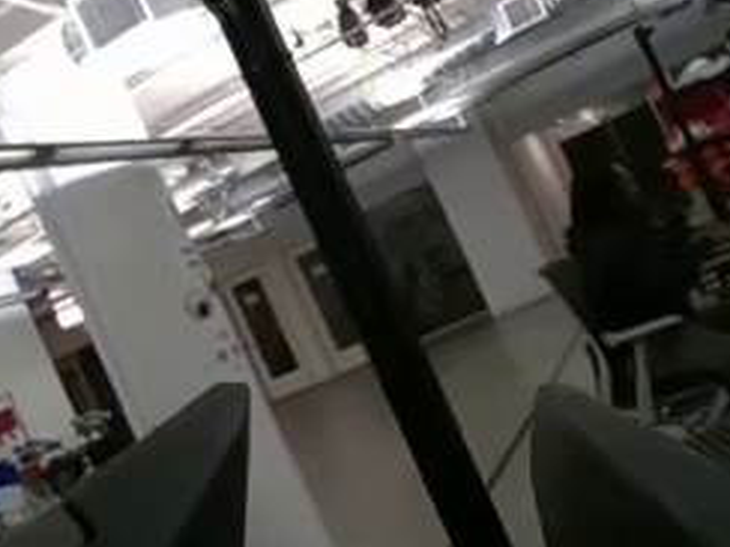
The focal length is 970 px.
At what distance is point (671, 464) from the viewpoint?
0.085 metres

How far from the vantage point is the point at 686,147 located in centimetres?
504.2

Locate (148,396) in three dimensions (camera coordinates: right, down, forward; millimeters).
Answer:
(-1071, 603, 4734)

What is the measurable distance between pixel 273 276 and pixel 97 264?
117.6cm

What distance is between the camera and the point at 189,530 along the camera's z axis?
0.073 m

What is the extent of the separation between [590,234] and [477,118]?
217.8cm

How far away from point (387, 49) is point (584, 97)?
1171 mm

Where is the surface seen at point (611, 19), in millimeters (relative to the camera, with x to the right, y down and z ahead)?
(1392, -1444, 5585)

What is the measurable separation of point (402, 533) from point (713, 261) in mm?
2392

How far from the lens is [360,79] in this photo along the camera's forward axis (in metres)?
5.730

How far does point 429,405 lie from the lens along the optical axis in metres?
0.788

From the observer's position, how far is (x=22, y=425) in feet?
17.859

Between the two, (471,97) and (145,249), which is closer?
(145,249)

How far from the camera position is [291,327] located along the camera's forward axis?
5642 millimetres

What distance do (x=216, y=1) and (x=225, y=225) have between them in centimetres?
497.1

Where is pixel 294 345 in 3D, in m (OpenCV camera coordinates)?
(-0.414, 0.414, 5.629)

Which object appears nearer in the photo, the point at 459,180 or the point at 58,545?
the point at 58,545

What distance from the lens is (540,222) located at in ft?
18.571

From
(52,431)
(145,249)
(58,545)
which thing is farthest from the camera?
(52,431)

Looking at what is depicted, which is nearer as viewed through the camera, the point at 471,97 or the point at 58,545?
the point at 58,545

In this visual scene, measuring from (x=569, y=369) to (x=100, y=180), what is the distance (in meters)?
2.612

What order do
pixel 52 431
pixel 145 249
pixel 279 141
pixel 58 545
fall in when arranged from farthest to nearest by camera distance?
pixel 52 431
pixel 145 249
pixel 279 141
pixel 58 545

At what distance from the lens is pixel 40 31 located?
173.64 inches
